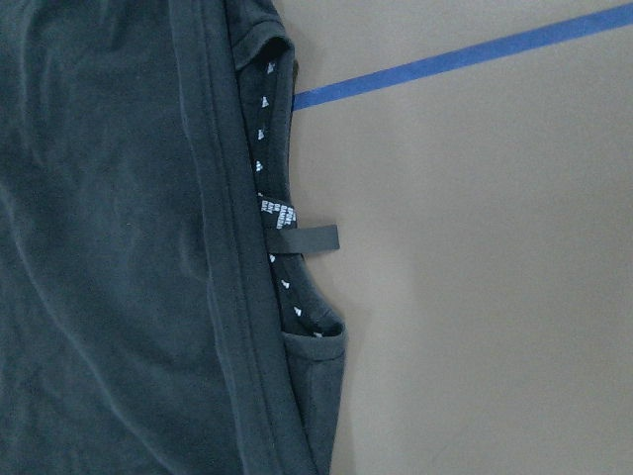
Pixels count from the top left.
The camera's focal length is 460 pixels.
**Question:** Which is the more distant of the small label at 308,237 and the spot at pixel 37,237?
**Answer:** spot at pixel 37,237

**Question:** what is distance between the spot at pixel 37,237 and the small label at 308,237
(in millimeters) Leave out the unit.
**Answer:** 227

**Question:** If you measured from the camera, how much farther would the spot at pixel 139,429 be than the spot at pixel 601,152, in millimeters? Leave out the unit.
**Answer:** 97

